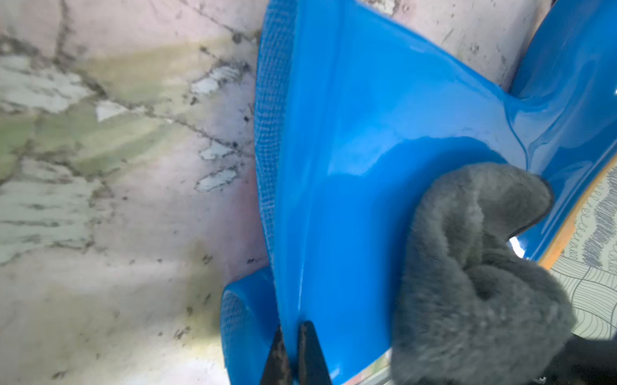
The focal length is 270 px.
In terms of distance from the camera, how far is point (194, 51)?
80 millimetres

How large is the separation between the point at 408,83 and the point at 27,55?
114 millimetres

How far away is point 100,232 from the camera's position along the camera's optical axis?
7.7cm

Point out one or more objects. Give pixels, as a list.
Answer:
- cloth (470,284)

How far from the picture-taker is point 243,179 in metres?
0.102

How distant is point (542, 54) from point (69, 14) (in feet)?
0.961

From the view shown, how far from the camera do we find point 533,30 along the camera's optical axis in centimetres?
24.3

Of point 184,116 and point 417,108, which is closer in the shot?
point 184,116

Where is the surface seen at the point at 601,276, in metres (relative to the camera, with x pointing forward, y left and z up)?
(0.560, -0.569, -0.153)

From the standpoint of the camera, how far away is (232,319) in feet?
0.348

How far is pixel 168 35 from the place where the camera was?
75 millimetres

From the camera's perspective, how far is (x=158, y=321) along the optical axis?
0.095 metres

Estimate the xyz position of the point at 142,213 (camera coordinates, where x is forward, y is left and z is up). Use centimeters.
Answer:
(8.3, 5.2, -0.6)

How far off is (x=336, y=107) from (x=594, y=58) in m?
0.240

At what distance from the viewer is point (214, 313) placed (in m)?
0.110

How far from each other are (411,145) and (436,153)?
0.020 metres

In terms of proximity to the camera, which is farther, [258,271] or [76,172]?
[258,271]
